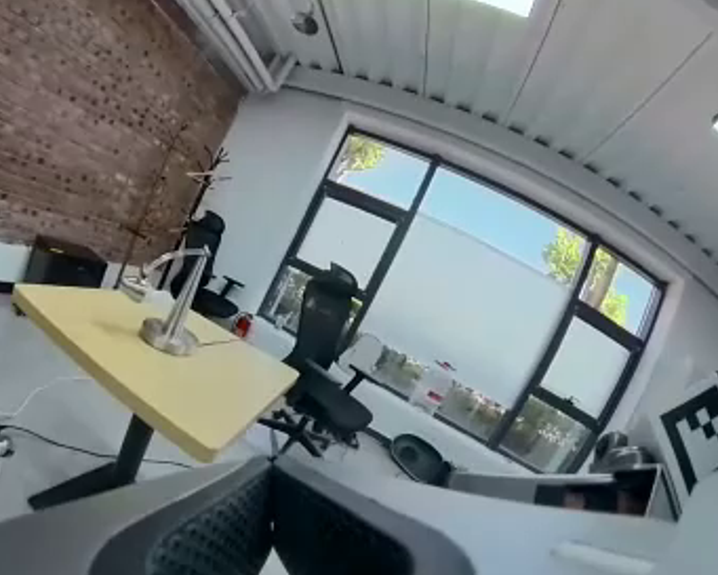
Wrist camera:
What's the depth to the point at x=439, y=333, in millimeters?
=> 2977 millimeters
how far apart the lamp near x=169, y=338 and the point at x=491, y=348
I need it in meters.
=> 2.87 meters
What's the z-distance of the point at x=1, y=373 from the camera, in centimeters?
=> 81 centimeters
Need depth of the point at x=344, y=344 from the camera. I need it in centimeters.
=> 302 centimeters
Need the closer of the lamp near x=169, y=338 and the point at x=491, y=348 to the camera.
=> The lamp near x=169, y=338
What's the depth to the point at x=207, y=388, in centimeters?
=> 56 centimeters
